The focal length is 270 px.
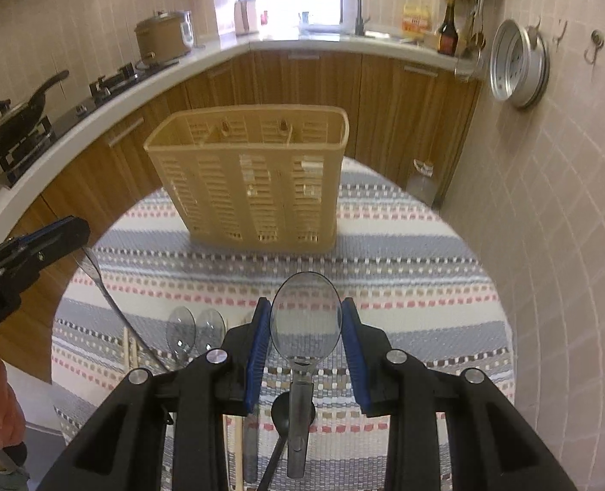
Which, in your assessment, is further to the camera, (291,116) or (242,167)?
(291,116)

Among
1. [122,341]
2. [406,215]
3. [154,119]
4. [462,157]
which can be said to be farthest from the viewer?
[462,157]

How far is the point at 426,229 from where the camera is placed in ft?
1.067

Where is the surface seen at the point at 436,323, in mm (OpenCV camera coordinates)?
(143, 84, 250)

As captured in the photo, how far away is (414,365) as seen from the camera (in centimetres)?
7.3

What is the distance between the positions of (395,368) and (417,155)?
1.291 metres

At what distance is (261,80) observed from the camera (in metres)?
1.089

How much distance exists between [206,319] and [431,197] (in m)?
1.244

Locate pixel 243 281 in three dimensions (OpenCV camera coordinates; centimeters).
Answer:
(-6.6, 4.0, 29.0)

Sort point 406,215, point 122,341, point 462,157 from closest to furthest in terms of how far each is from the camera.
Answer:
point 122,341
point 406,215
point 462,157

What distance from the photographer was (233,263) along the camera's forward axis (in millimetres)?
304

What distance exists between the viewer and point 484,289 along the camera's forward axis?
267 millimetres

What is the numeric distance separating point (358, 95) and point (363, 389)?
3.949ft

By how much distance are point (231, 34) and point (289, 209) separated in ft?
5.503

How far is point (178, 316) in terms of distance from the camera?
0.865 ft

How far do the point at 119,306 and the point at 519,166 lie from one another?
2.879 feet

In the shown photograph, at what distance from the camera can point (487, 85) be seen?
683mm

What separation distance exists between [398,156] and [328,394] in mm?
1218

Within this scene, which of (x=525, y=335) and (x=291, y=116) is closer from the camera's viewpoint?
(x=291, y=116)

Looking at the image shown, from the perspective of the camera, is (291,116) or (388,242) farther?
(388,242)

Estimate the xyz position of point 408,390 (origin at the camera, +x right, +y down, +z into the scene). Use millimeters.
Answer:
(30, 41, 63)

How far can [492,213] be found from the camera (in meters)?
0.655

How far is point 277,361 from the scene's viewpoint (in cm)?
23.7
